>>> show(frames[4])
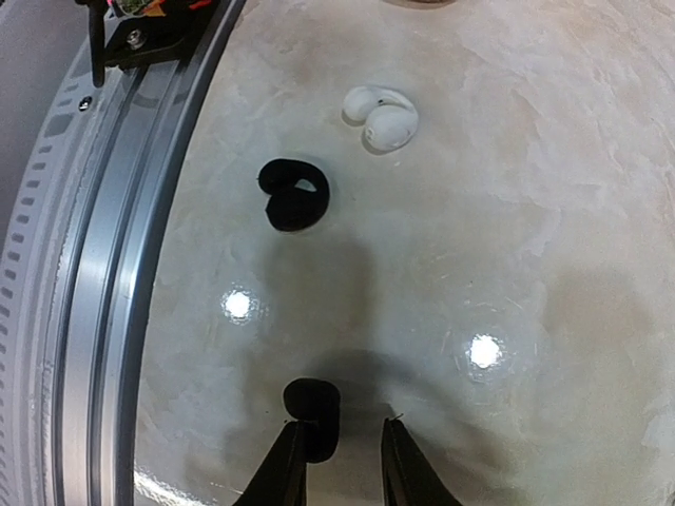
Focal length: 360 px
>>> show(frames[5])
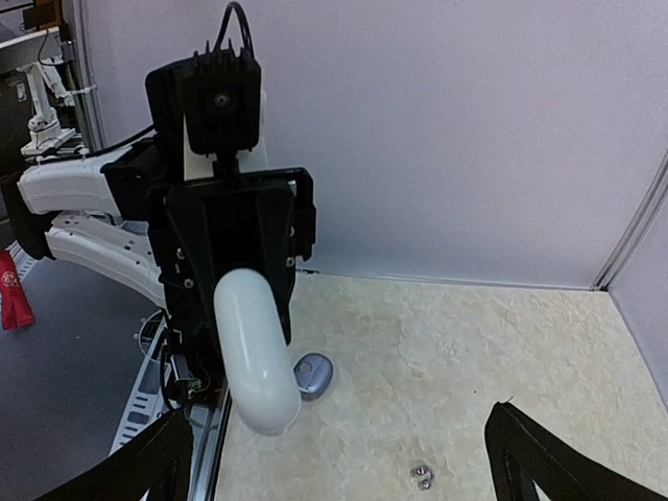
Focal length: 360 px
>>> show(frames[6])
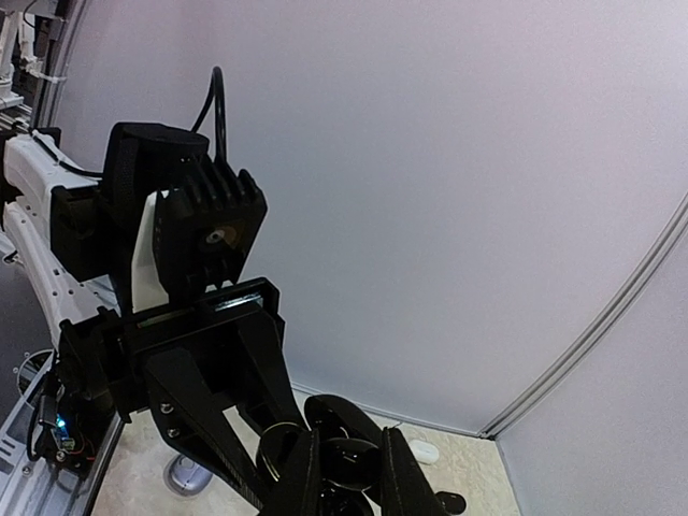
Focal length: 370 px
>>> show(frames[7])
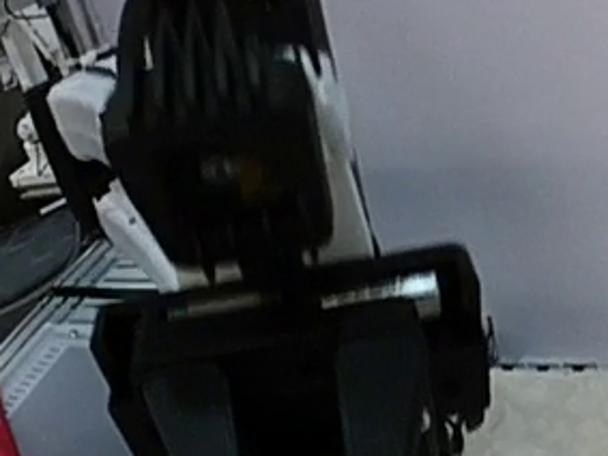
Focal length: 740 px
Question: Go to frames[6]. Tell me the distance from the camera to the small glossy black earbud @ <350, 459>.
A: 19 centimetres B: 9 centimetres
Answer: B

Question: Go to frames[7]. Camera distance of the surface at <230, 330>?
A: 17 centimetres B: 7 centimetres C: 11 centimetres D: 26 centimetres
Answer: A

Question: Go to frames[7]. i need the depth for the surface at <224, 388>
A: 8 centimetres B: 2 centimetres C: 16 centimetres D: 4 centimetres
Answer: C

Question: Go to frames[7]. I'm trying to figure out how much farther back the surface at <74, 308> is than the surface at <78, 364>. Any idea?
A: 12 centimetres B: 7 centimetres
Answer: A

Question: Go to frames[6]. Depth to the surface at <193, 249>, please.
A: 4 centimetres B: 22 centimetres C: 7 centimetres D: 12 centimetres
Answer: D

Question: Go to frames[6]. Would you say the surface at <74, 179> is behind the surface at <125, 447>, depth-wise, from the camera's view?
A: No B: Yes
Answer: A

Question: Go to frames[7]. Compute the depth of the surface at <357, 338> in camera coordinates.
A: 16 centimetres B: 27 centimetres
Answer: A

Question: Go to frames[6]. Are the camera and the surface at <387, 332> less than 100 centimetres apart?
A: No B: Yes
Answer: B

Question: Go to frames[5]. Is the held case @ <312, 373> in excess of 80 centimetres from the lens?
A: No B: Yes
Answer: A

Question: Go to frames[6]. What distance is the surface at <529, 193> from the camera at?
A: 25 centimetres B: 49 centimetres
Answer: B

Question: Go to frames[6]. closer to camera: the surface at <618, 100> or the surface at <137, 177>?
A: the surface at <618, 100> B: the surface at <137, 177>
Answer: B

